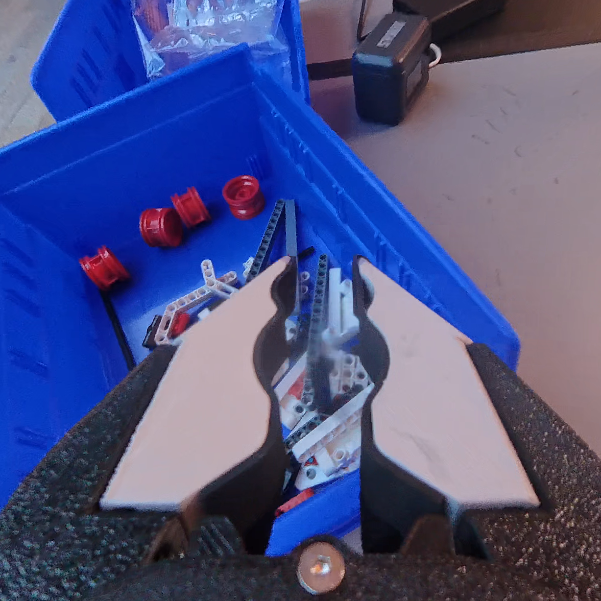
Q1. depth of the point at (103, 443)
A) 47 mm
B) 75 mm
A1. B

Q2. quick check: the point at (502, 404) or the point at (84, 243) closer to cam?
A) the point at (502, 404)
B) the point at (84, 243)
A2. A

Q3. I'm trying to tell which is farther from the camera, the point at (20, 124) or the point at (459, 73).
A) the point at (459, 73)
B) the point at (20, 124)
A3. B

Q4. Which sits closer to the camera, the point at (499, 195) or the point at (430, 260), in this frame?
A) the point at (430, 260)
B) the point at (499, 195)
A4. A

